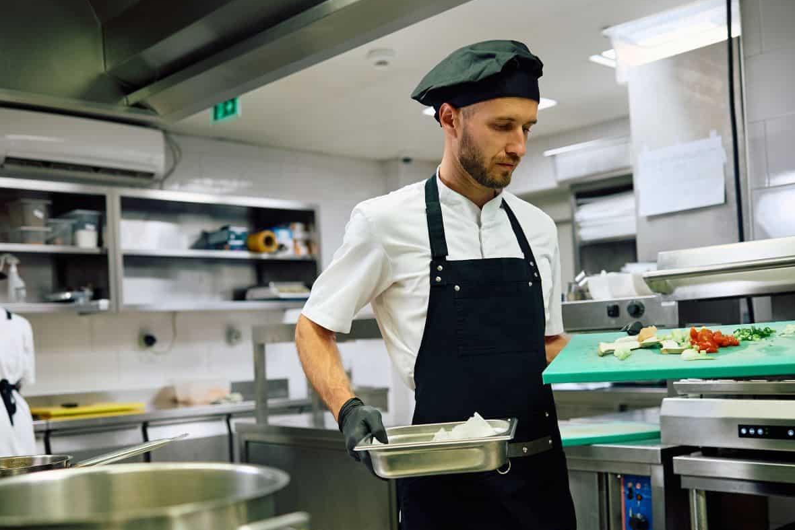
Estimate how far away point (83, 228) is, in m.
5.172
